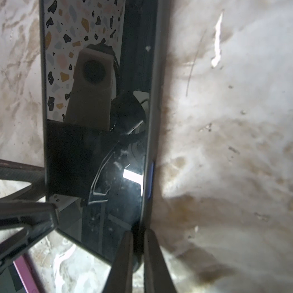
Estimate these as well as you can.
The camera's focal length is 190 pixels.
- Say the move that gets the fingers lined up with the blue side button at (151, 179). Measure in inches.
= 0.3 to the right, 1.0 up
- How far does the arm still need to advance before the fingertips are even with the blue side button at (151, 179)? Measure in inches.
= 0.5
